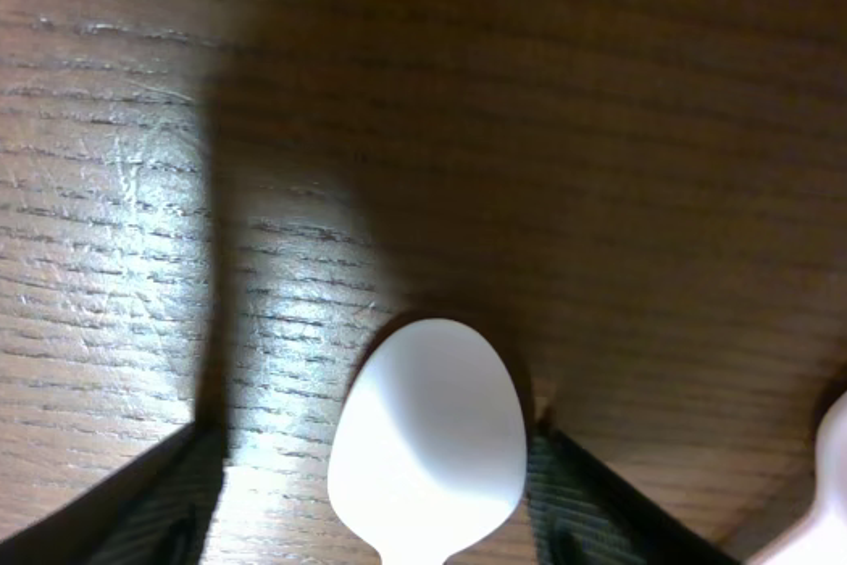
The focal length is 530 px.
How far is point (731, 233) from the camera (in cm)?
7.3
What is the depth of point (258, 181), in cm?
7.2
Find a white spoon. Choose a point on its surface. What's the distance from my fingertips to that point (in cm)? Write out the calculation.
Where the fingertips would meet: pixel (370, 464), depth: about 9.5 cm
White spoon: pixel (428, 459), depth: about 8.0 cm
Ahead = object depth - fingertip depth = 8.0 - 9.5 = -1.5 cm
Right of the fingertips: about 0.9 cm
Down from the fingertips: about -0.6 cm
Total distance = sqrt(ahead^2 + right^2 + down^2) = sqrt((-1.5)^2 + 0.9^2 + (-0.6)^2) = 1.8 cm
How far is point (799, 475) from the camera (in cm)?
9.7
